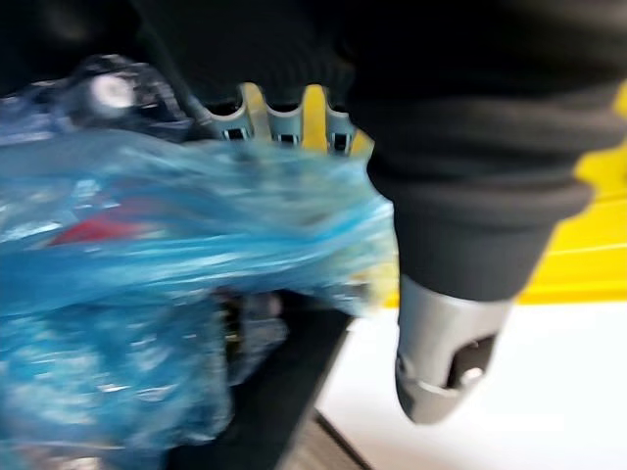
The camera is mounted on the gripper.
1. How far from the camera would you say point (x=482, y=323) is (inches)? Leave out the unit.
3.5
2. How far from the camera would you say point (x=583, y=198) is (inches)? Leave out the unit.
2.5
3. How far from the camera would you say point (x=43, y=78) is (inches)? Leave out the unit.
7.0
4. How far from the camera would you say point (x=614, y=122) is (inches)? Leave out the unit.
2.0
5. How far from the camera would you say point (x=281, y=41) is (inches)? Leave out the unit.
2.7
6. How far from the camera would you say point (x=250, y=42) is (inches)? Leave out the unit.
2.7
